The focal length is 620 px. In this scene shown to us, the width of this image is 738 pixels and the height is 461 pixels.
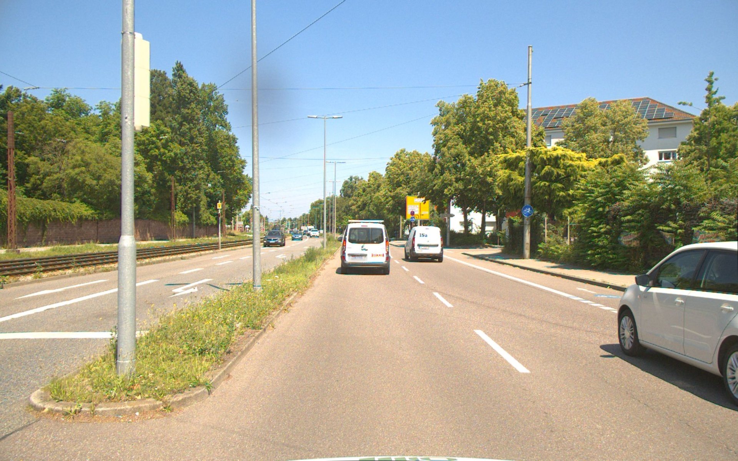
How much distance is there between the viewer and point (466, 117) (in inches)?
2420

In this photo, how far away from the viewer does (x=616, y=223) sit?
80.4ft

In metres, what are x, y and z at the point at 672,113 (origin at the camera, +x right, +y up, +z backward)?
(36.04, 13.03, -75.07)

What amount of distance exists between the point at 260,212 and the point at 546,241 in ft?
71.7

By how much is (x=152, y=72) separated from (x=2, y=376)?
11.5 ft

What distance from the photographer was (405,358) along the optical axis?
7600 mm

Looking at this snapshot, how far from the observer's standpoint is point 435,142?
2380 inches

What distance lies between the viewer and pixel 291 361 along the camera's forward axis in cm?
738

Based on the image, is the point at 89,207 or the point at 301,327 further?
the point at 89,207

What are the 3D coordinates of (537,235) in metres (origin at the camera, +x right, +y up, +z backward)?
(8.78, -0.44, -33.44)

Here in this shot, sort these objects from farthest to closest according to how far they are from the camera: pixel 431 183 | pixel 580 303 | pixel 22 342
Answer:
pixel 431 183
pixel 580 303
pixel 22 342

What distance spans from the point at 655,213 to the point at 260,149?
15454mm

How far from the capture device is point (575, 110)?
6596 centimetres

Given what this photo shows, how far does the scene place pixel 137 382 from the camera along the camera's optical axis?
5499 mm

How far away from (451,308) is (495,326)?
246 centimetres

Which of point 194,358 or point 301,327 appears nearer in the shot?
point 194,358

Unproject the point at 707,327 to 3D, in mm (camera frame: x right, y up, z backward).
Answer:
(3349, -969, -6260)

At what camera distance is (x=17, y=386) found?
6.09 metres

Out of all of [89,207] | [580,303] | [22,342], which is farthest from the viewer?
[89,207]

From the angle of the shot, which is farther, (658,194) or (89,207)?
(89,207)

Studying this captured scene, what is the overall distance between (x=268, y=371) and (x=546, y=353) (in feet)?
11.7

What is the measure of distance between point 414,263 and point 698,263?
23.9 m

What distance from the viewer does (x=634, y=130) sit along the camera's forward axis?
61.5 m
